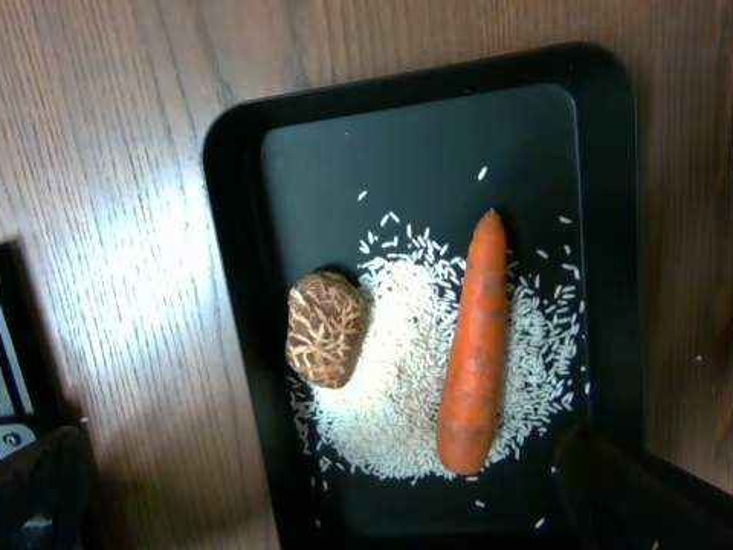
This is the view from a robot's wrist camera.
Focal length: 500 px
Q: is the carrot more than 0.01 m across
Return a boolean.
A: True
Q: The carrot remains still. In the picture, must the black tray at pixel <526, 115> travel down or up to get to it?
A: Down
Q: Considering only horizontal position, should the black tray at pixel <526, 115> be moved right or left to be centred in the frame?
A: Left
